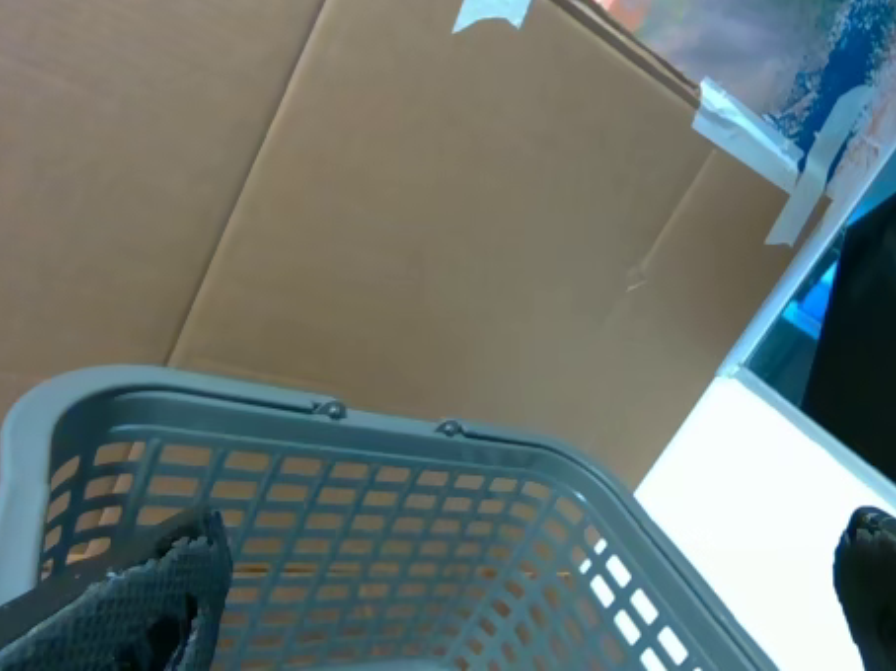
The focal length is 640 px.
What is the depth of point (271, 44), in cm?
38.9
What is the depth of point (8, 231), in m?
0.37
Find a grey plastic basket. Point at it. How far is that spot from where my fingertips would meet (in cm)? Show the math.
Where the fingertips would meet: pixel (523, 543), depth ≈ 9.5 cm
Grey plastic basket: pixel (443, 549), depth ≈ 53.3 cm
Ahead = object depth - fingertip depth = 53.3 - 9.5 = 43.8 cm
Right of the fingertips ≈ -7.1 cm
Down from the fingertips ≈ 16.0 cm
Distance = sqrt(ahead^2 + right^2 + down^2) = sqrt(43.8^2 + (-7.1)^2 + 16.0^2) = 47.2 cm
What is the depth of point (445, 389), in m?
0.59
